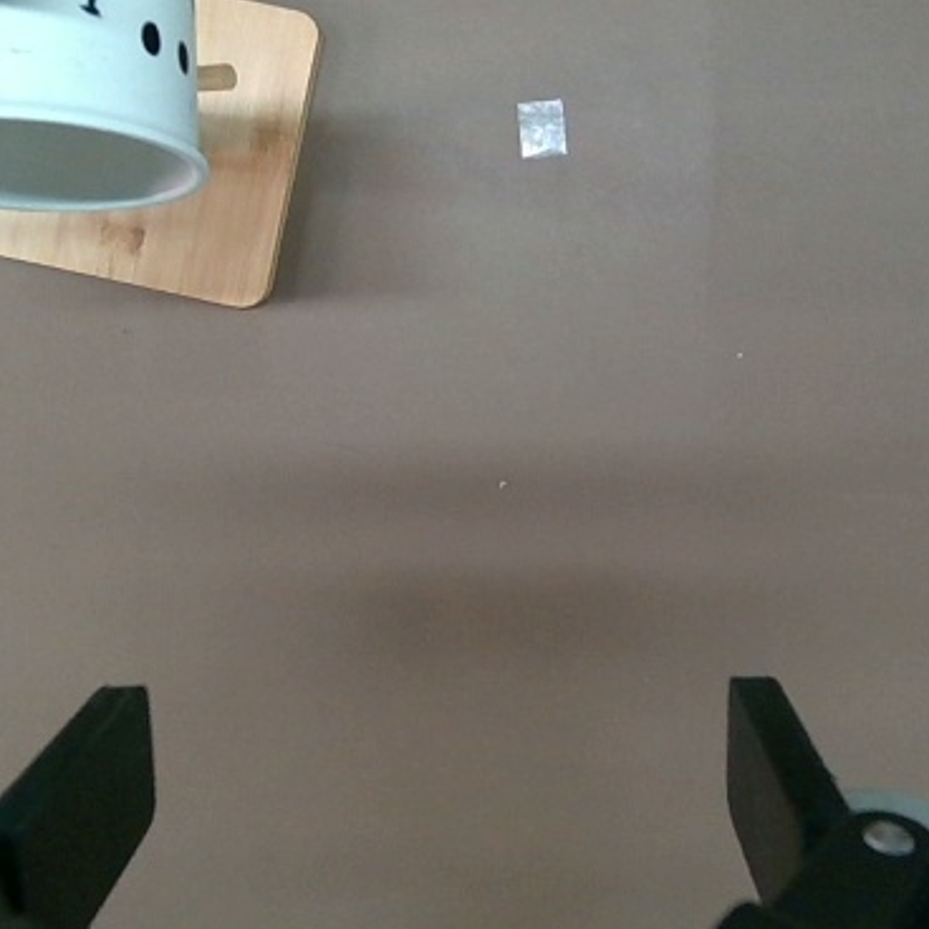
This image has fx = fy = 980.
If the camera focused exactly on the cup located at [21, 8], would the small pale scrap located at [546, 130] be blurred because it lies in front of the focus or behind the focus?
Answer: Behind the focus.
If an editor dragged the two together until they overlapped, respecting occlusion by depth, which of the small pale scrap located at [546, 130] or the cup located at [21, 8] would get covered?
Answer: The small pale scrap.
Would turning the camera left swing it toward or away from the cup located at [21, 8]?
Answer: Toward.
If I tell someone standing where the camera is to look right of the cup located at [21, 8] to find the small pale scrap located at [546, 130], is that correct advice?
Answer: Yes.
